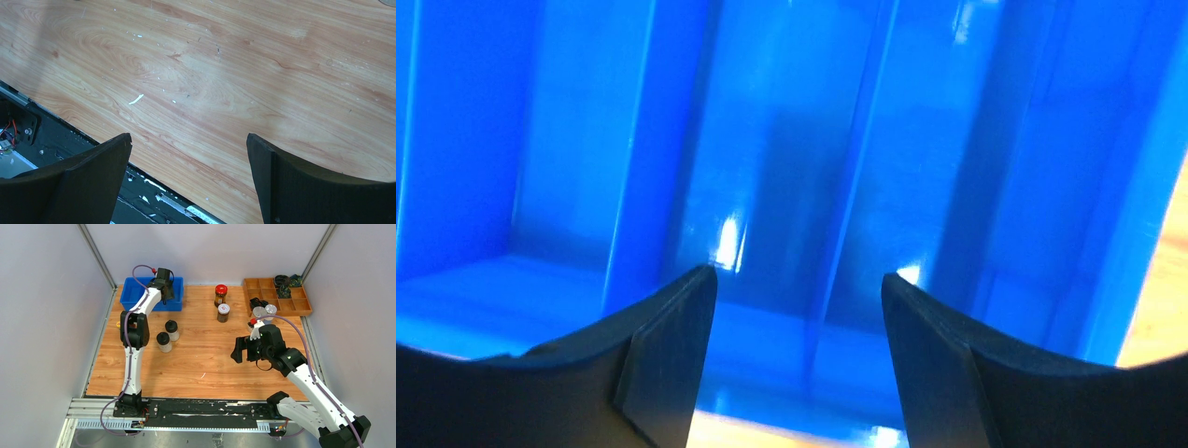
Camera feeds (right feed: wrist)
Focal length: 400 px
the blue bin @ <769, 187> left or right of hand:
left
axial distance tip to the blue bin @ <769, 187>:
0.064 m
